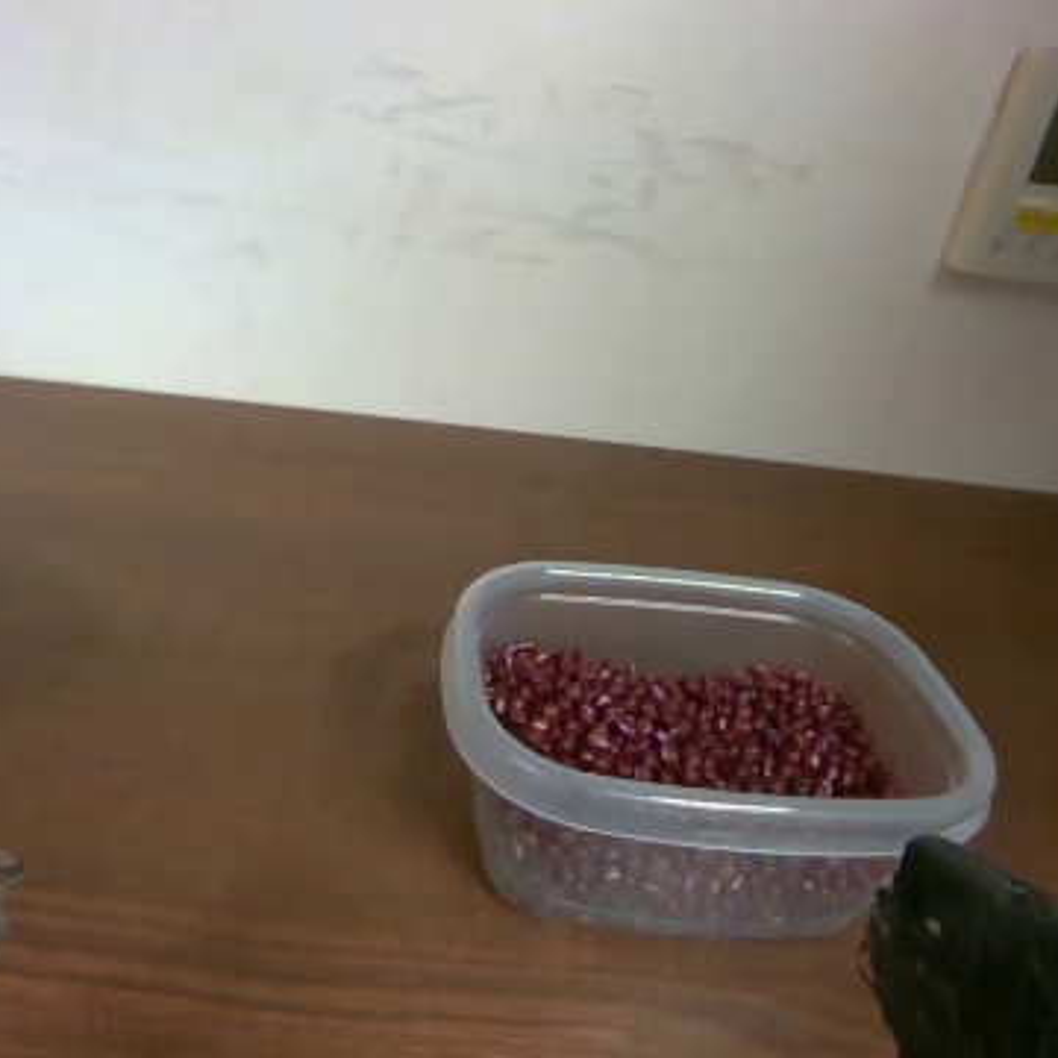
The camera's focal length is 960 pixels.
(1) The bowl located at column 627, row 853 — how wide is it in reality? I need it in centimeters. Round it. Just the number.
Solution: 16
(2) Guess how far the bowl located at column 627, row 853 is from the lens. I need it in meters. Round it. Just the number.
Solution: 0.27
